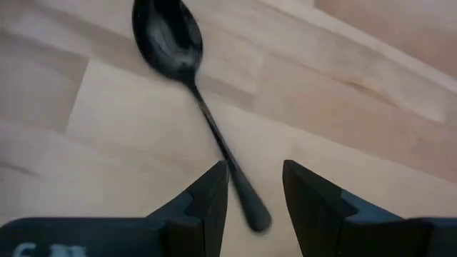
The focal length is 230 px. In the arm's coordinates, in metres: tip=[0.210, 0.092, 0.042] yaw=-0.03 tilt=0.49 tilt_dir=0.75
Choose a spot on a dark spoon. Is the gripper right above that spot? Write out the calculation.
Dark spoon: at (187, 79)
Going straight down, the gripper lands at: (217, 157)
Gap right in the picture ≈ -0.021 m
Gap up in the picture ≈ 0.052 m
Picture right, in the arm's axes = (cos(yaw), sin(yaw)) = (cos(-0.03), sin(-0.03)) = (1.000, -0.030)
Picture up, in the arm's axes = (-sin(yaw), cos(yaw)) = (0.030, 1.000)
Move = gap right × picture right + gap up × picture up = -0.021 × (1.000, -0.030) + 0.052 × (0.030, 1.000) = (-0.019, 0.053) m
New position = tip + move = (0.210, 0.092) + (-0.019, 0.053) = (0.191, 0.145) m
Length of the move = √((-0.019)² + 0.053²) = 0.056 m
Lined up (within 0.02 m)? 0.056 ≥ 0.02, so no
